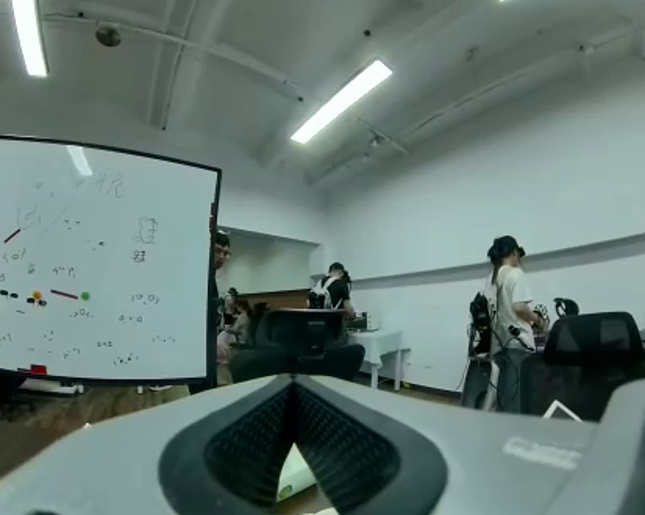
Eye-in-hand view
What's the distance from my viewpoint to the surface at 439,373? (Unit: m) 2.42 meters
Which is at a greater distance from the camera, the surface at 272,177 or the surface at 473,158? The surface at 272,177
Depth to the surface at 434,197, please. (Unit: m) 2.68 meters
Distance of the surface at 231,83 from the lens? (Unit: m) 2.19 meters
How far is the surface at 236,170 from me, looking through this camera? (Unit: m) 3.15 meters
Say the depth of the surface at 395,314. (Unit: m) 2.96 meters
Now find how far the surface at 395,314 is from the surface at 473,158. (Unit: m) 2.05 meters
